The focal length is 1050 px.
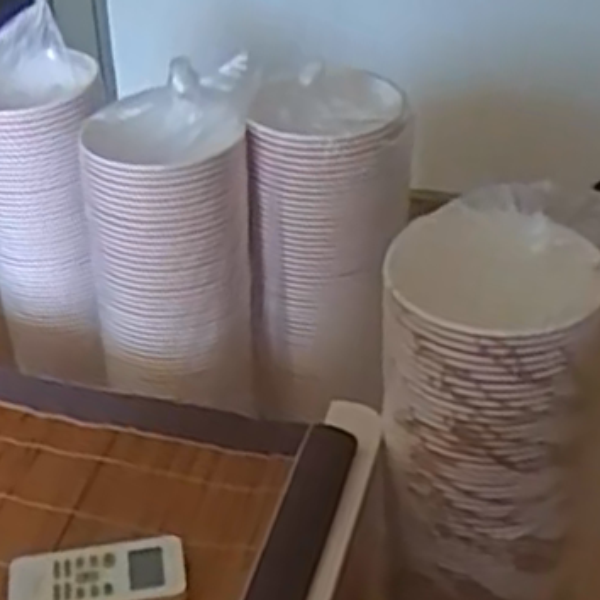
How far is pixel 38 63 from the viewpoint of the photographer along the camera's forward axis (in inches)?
45.99

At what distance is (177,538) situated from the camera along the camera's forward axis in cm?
79.5

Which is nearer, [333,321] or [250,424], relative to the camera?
[250,424]

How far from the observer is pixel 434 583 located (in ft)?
3.05

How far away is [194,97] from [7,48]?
228mm

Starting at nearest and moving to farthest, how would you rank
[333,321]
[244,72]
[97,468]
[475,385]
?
[475,385] < [97,468] < [244,72] < [333,321]

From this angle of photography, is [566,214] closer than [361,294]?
Yes

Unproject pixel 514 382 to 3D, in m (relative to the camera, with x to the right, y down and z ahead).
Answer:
(0.155, 0.060, 0.773)

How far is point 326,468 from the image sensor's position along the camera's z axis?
89.8 cm

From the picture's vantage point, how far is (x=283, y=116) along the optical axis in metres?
1.08

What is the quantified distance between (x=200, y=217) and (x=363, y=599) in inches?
16.22

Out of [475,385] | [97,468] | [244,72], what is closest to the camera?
[475,385]

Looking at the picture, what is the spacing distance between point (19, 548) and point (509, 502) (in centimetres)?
38.8

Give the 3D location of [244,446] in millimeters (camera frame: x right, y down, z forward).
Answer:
(-47, 125, 890)

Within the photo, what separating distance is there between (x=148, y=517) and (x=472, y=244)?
13.13 inches

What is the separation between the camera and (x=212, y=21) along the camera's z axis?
77.64 inches

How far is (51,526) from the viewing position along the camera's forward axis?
0.83m

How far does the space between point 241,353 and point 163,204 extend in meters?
0.24

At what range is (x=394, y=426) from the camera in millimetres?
857

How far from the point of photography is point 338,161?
40.63 inches

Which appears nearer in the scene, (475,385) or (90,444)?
(475,385)

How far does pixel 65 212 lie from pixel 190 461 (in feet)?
1.28

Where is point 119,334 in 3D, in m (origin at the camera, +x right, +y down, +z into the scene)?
(-0.188, 0.036, 1.084)
